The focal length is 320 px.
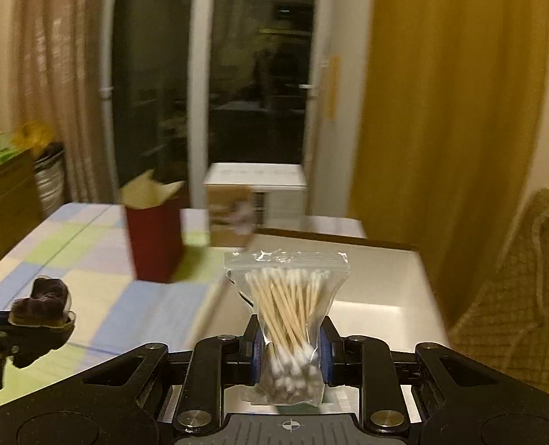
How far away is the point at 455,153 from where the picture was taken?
702 mm

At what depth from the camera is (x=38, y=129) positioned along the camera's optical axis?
1348 millimetres

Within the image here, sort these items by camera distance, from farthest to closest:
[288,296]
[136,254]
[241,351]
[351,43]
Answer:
[351,43], [136,254], [288,296], [241,351]

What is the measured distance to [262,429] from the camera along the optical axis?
52 mm

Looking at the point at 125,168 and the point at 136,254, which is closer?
the point at 136,254

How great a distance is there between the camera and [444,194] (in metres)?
0.750

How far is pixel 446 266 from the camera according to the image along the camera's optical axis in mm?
849

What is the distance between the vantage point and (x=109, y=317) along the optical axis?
1.474ft

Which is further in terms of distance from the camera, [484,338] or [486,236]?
[486,236]

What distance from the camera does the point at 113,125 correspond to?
178.8cm

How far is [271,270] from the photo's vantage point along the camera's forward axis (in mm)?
153

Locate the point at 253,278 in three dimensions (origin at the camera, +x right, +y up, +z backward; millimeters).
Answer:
(-10, -26, -150)

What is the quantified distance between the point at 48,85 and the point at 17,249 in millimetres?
1364

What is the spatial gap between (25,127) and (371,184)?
5.854ft

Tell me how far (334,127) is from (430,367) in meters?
1.050

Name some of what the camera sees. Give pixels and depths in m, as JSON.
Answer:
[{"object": "scrunchie", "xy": [45, 299], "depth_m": 0.187}, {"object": "box", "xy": [379, 283], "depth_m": 0.482}]

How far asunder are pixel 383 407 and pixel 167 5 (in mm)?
2045

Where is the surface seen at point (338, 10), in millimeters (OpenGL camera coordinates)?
(226, 794, -1022)
